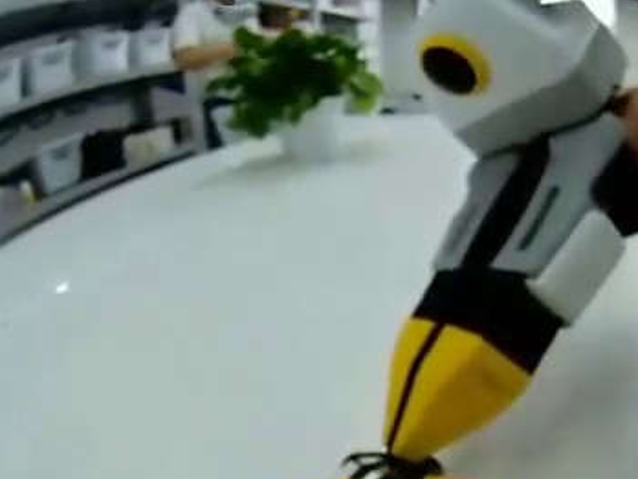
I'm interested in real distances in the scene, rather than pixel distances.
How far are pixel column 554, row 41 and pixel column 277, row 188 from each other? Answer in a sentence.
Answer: The Euclidean distance from pixel column 554, row 41 to pixel column 277, row 188 measures 53.6 cm.
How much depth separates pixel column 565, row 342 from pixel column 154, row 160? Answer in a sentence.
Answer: Pixel column 154, row 160 sits deeper in the scene than pixel column 565, row 342, by 208.6 cm.
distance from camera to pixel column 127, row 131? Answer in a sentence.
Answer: In this image, the depth of pixel column 127, row 131 is roughly 248.7 cm.
